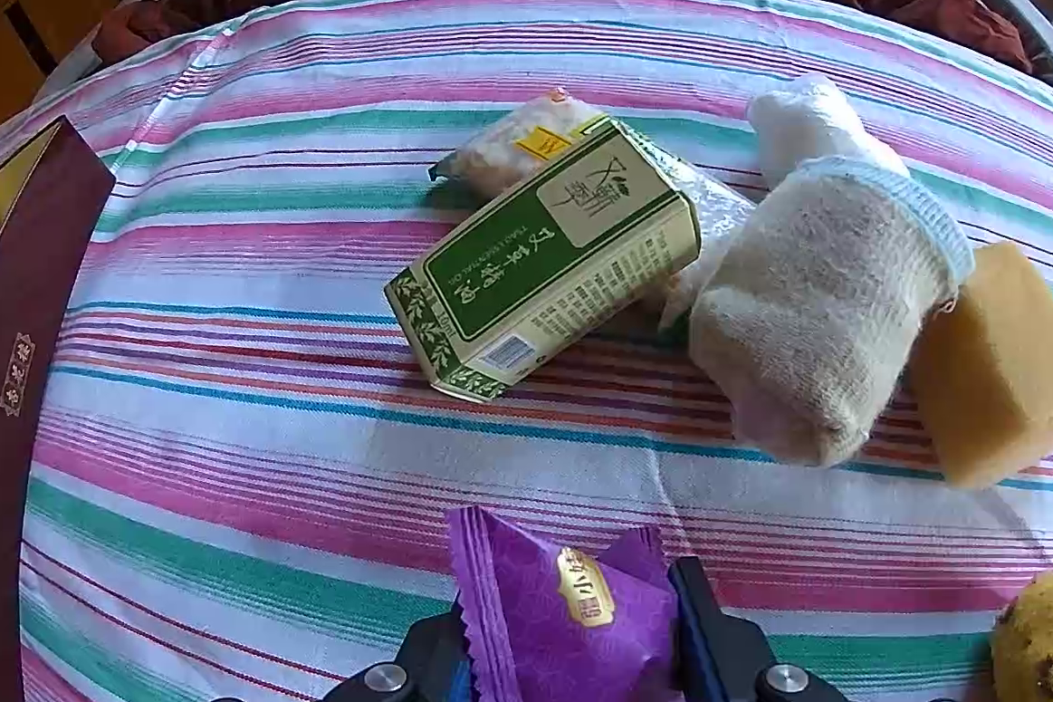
Judging by the image, how wide do you think the green tea box at (541, 271) is? No need to be exact.
Answer: 4 centimetres
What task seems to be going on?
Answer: Picking up or moving a small packet
Work out which of the purple snack packet at (569, 644) and the green tea box at (541, 271) is closer to the camera.
Answer: the purple snack packet
Roughly how far is the small snack packet at (514, 140) from the tan sponge at (1002, 361) in the actual scene? No need to be exact.
Answer: 16 centimetres
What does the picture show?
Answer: A gripper holds a small shiny wrapped packet above a striped cloth scattered with a box, a rolled-up knit item, a sponge-like block and other things.
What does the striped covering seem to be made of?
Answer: Woven fabric
